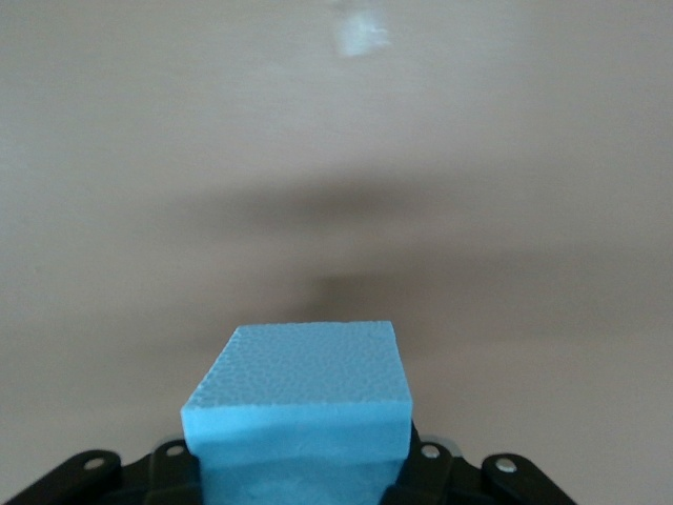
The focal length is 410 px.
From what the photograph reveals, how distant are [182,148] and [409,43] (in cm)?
14.4

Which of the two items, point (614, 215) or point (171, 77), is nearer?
point (171, 77)

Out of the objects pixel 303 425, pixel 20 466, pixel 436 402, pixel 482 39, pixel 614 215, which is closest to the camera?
pixel 303 425

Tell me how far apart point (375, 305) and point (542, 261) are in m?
0.11

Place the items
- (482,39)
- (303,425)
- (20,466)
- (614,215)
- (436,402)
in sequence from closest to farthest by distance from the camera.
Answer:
(303,425), (482,39), (614,215), (436,402), (20,466)

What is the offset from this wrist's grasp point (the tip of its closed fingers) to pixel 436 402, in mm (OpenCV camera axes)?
(81, 44, 133)

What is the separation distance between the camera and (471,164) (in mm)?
243

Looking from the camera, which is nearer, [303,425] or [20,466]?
[303,425]

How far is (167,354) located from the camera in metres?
0.29

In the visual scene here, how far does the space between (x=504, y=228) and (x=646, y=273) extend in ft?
0.33

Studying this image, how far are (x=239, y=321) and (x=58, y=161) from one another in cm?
14.8

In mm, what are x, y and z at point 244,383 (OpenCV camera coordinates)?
(-27, 36, 115)

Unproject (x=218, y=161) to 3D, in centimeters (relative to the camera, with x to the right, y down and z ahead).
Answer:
(-7.3, -5.7, 24.4)

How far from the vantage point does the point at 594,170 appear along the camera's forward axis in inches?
9.59

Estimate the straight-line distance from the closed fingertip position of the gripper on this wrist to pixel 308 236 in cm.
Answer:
12.1

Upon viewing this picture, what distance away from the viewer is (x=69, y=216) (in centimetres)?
25.6

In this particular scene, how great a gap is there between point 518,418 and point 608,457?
0.08 metres

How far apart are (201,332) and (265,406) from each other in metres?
0.20

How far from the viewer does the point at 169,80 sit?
230mm

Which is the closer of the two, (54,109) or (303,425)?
(303,425)

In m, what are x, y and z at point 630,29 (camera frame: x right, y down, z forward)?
(0.158, -0.123, 0.220)

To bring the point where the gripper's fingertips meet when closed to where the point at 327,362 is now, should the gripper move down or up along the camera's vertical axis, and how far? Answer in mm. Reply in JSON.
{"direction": "up", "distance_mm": 30}

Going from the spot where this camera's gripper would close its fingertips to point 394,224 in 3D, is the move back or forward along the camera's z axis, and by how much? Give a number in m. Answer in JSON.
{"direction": "forward", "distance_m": 0.091}

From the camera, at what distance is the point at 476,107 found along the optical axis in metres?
0.23

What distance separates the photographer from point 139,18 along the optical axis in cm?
22.0

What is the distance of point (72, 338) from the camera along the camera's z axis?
284 mm

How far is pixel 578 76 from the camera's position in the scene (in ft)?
0.74
